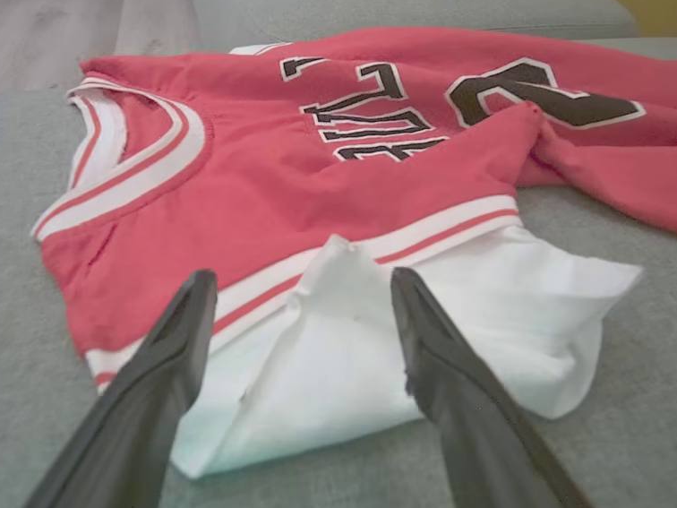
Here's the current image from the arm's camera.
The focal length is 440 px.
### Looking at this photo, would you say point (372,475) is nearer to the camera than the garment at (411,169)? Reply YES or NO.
YES

